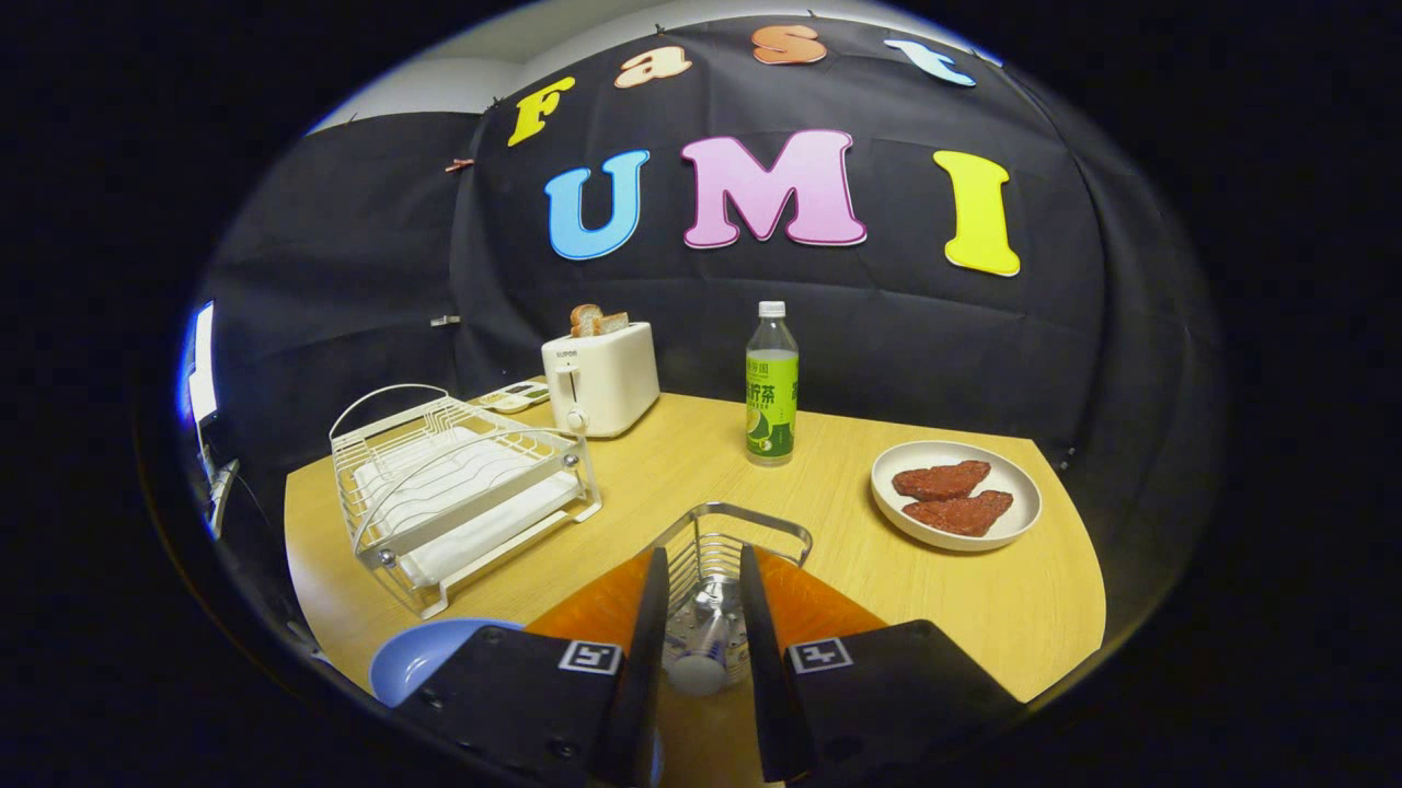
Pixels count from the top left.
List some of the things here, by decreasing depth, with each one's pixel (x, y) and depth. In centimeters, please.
1. colorful letter cutout: [569, 238]; 73.6 cm
2. colorful letter cutout: [809, 167]; 49.2 cm
3. white toaster: [600, 385]; 47.5 cm
4. green labeled bottle: [771, 352]; 37.6 cm
5. brown meat steak: [937, 483]; 31.6 cm
6. white plate: [1004, 475]; 30.2 cm
7. brown meat steak: [967, 517]; 25.5 cm

